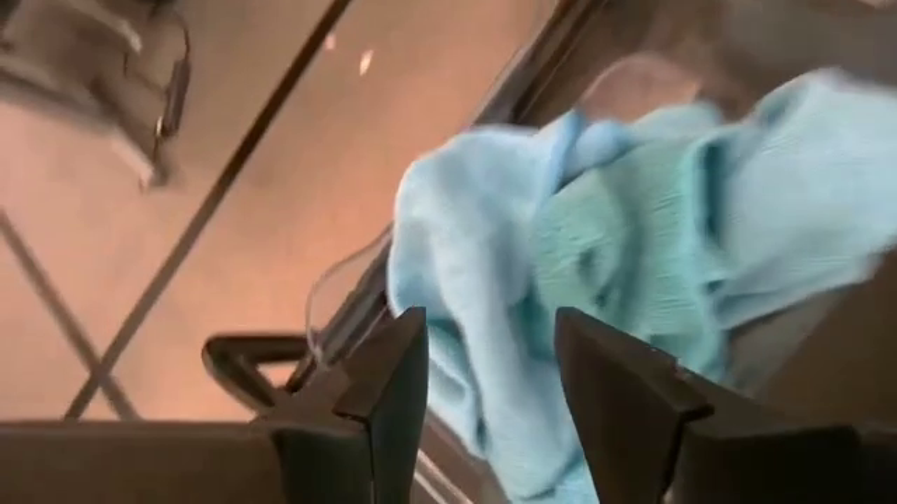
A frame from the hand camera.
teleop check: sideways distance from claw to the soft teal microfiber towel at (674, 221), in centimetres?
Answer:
Measured left/right from the fingertips, the soft teal microfiber towel sits 6.7cm to the right.
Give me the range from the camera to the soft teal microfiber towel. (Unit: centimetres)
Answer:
Seen from the camera, the soft teal microfiber towel lies at a depth of 15.6cm.
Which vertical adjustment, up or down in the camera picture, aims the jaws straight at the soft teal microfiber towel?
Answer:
In the wrist camera frame, the gripper points at the soft teal microfiber towel by going up.
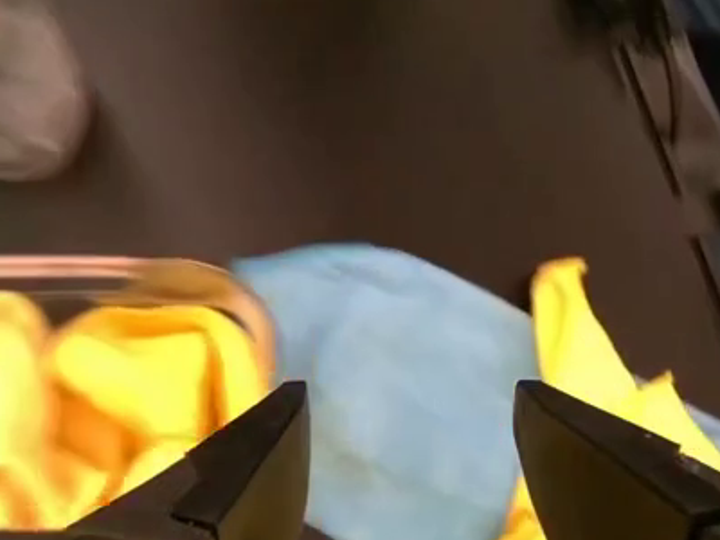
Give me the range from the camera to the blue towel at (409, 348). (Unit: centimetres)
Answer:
Seen from the camera, the blue towel at (409, 348) lies at a depth of 29.6cm.
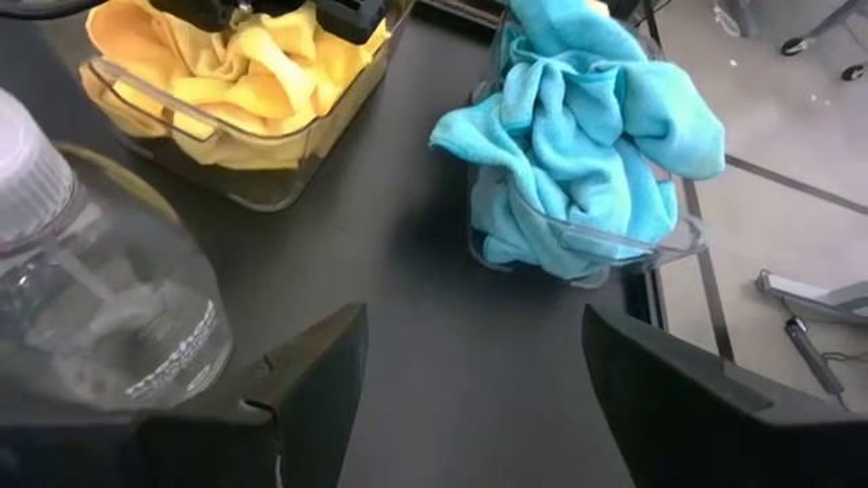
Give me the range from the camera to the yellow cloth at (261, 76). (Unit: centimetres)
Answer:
Seen from the camera, the yellow cloth at (261, 76) lies at a depth of 25.7cm.
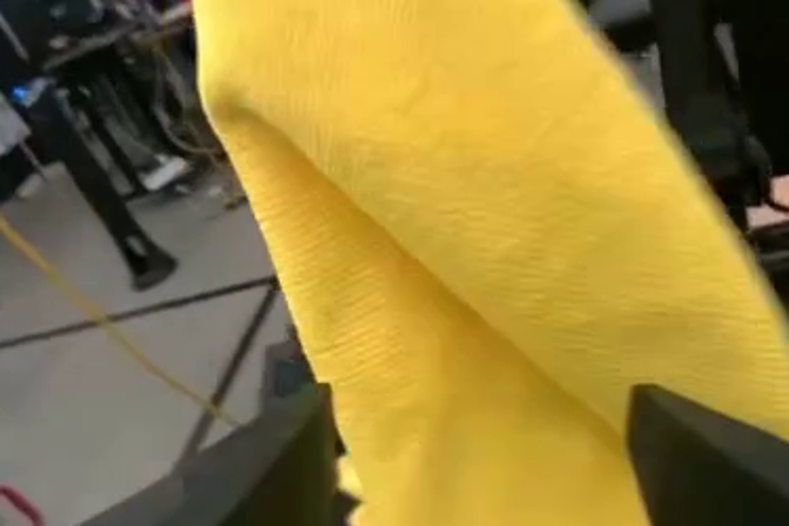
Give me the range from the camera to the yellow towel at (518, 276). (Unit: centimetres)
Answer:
Seen from the camera, the yellow towel at (518, 276) lies at a depth of 11.7cm.
